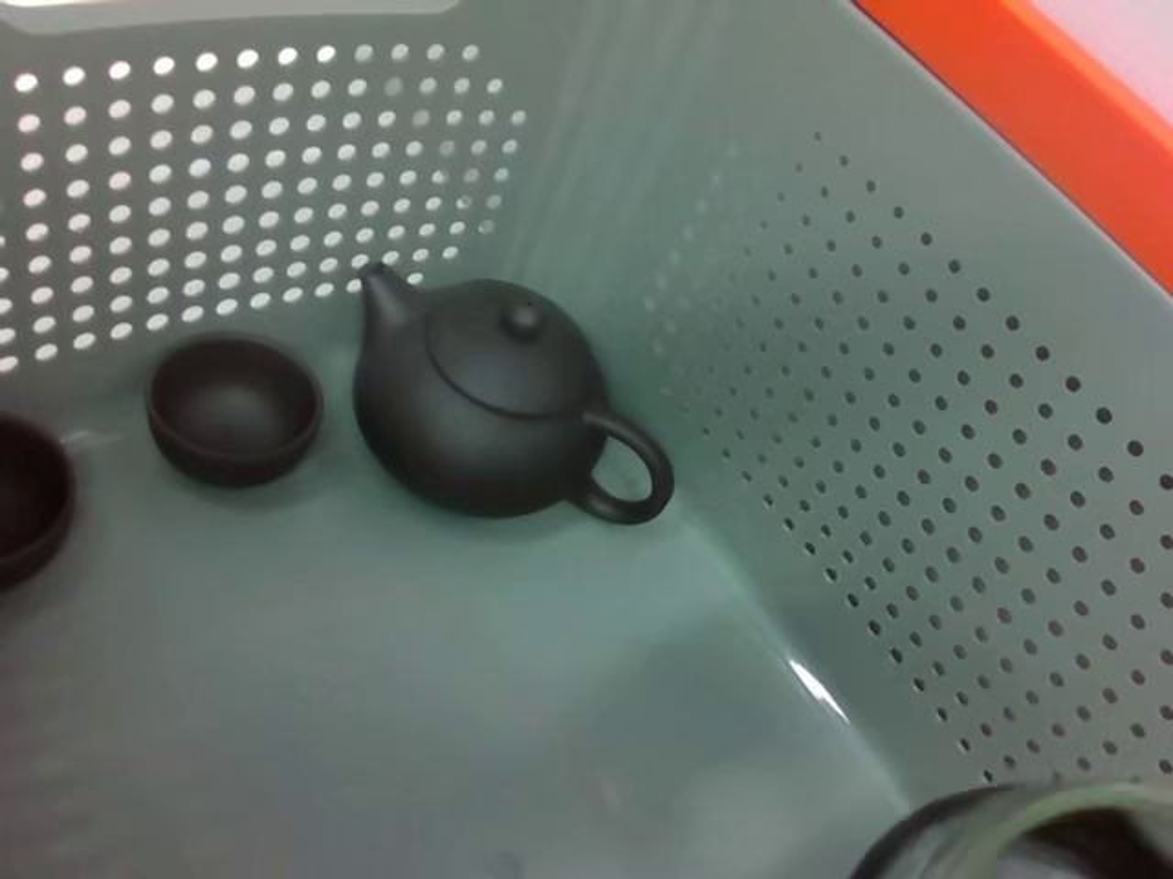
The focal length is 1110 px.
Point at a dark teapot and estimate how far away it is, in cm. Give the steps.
Pixel: (482, 411)
Edge pixels: (508, 515), (524, 289)
Apparent span = √((524 - 508)² + (515 - 289)²) = 227 px
Actual span ≈ 7.0 cm
Depth = focal length · actual span / apparent span = 1110 · 7.0 / 227 = 34.2 cm
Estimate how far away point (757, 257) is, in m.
0.322
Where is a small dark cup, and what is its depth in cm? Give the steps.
Pixel: (233, 403)
Edge pixels: (154, 372), (308, 449)
Apparent span = √((308 - 154)² + (449 - 372)²) = 172 px
Actual span ≈ 4.8 cm
Depth = focal length · actual span / apparent span = 1110 · 4.8 / 172 = 31.0 cm
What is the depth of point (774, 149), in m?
0.305
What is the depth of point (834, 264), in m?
0.303
